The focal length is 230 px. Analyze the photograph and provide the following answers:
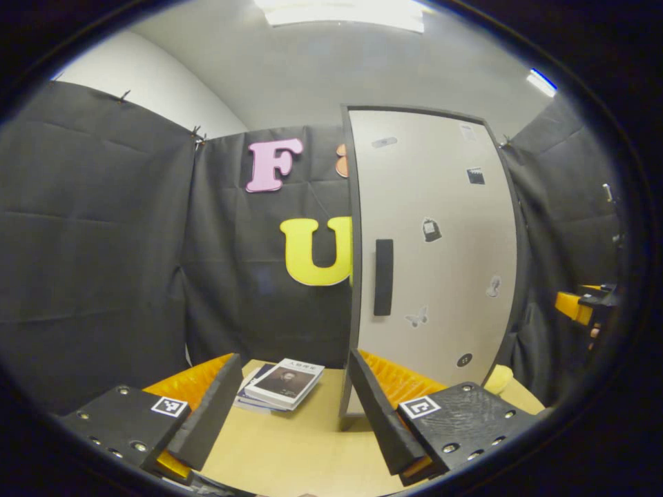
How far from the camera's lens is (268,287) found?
960 millimetres

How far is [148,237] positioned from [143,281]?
24.0 centimetres

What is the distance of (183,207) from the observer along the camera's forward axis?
3.246 feet

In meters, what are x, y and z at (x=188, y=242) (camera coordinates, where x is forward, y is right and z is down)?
(0.968, -0.737, -0.038)

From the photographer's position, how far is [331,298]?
3.099ft

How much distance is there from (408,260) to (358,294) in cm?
12.6

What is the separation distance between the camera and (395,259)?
1.367 ft

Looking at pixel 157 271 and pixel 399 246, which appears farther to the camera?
pixel 157 271

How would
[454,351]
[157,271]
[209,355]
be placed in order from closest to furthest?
[454,351]
[157,271]
[209,355]

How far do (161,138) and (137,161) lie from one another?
10.56 inches

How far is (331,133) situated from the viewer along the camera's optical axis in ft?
3.64

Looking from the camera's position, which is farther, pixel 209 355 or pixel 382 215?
pixel 209 355

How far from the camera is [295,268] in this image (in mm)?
957

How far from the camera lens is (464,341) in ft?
1.33

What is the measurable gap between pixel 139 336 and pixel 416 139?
50.01 inches

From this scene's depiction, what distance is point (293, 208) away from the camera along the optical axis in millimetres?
1027

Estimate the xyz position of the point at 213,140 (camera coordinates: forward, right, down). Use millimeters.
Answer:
(1076, -699, -781)

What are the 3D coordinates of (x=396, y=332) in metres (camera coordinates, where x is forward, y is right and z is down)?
(0.412, 0.141, 0.193)

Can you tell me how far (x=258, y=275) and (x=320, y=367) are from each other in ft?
1.78

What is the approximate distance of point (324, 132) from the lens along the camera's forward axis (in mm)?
1110

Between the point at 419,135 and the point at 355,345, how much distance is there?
1.824 feet

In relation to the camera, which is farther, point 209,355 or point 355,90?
point 355,90

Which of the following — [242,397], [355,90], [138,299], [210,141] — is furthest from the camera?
[355,90]
